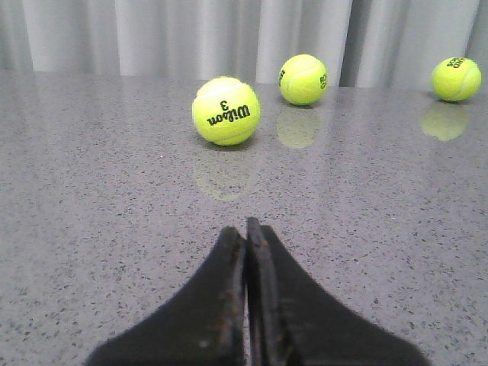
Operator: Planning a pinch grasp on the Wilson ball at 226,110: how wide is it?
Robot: 0.068m
